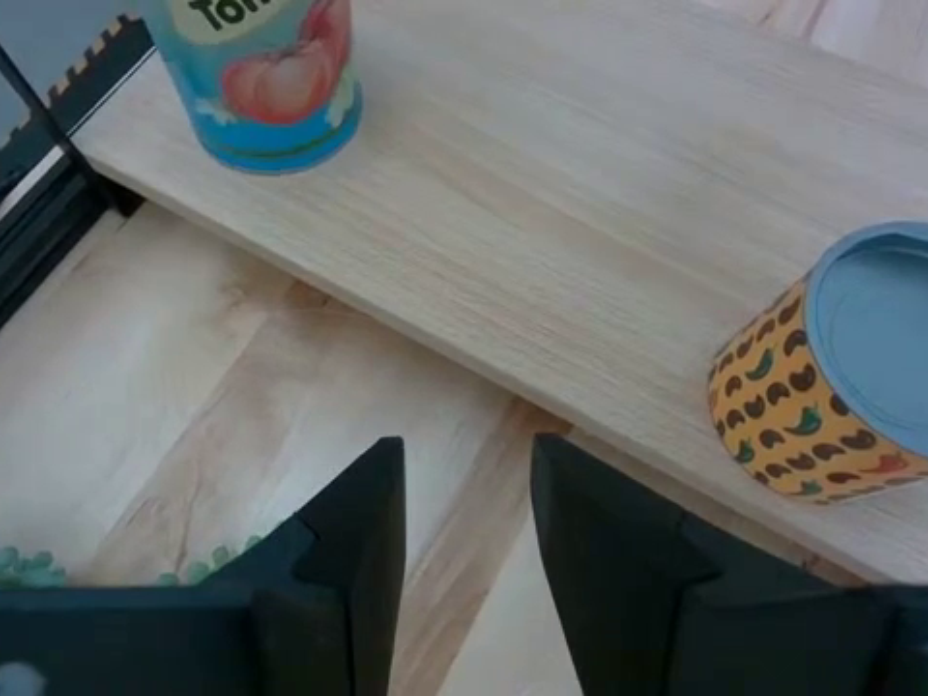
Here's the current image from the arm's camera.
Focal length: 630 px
Input: Compute the left/right, up/down and forward/back components of the move to the blue-lidded can at (256, 51), in the hand frame. Report lengths in centimetres. A rough figure will do. Say it as you would aloud.
Output: six centimetres left, then eight centimetres up, then eleven centimetres forward
Input: Is the patterned can at (865, 379) still farther away than 8.2 centimetres along the line the tool tip is pointing? Reply YES or NO.
Output: NO
Input: aim check on the patterned can at (865, 379), tolerance 5 centimetres
Reply YES or NO.
Output: NO
